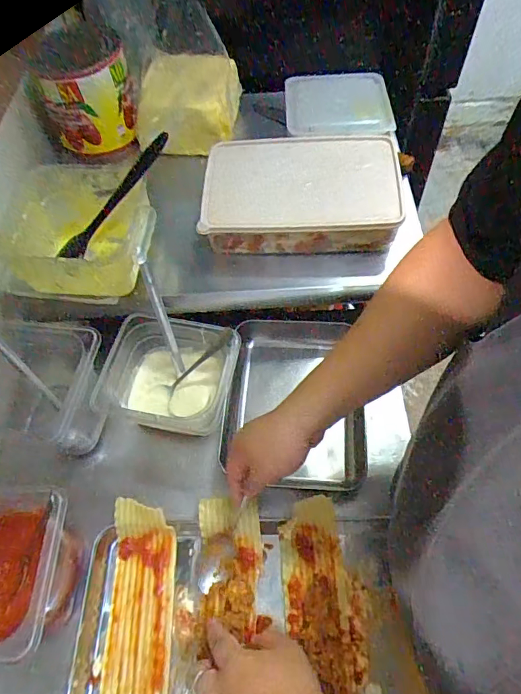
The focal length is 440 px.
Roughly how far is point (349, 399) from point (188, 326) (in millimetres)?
278

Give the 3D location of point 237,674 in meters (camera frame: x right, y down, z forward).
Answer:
(-0.021, 0.302, 0.410)

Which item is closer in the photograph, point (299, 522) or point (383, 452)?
point (299, 522)

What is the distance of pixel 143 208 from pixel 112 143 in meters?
0.215

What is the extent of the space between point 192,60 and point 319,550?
0.719m

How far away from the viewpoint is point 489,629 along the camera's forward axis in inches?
8.95

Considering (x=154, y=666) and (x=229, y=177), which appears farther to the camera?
(x=229, y=177)

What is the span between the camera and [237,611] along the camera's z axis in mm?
514

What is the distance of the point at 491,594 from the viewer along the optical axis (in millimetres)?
227

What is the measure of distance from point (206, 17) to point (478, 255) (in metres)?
0.550

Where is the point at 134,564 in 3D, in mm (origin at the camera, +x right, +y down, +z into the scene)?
(-158, 273, 558)

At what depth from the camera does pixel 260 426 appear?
1.561ft

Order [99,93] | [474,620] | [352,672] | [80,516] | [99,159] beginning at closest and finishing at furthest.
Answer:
[474,620] → [352,672] → [80,516] → [99,93] → [99,159]

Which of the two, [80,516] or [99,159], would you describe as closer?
[80,516]

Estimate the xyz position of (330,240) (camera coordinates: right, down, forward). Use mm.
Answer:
(100, -152, 634)

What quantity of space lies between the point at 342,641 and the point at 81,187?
26.56 inches

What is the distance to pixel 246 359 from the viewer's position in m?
0.710

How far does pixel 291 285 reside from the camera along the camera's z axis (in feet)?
2.092

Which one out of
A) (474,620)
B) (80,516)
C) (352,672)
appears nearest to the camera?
(474,620)

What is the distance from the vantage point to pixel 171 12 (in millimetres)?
658

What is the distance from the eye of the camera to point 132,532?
565 mm

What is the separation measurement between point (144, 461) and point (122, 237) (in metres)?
0.333

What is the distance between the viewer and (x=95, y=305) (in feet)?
2.063
